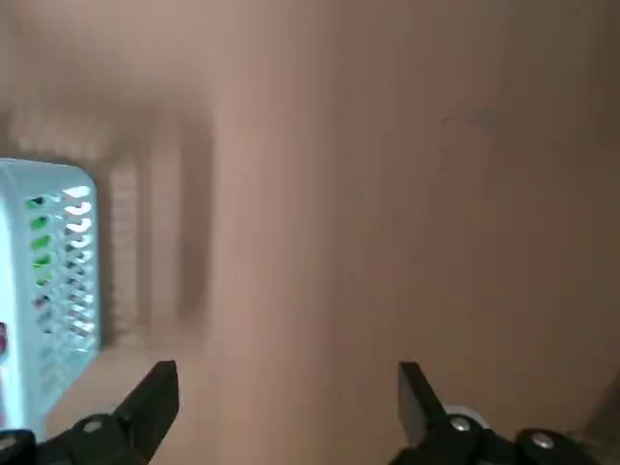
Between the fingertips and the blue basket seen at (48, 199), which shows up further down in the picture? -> the fingertips
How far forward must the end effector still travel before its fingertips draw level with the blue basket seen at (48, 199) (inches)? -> 8.0 in
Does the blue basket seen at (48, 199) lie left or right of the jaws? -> left
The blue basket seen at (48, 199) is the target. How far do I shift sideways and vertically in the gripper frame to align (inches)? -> 9.5 in to the left and 2.5 in up
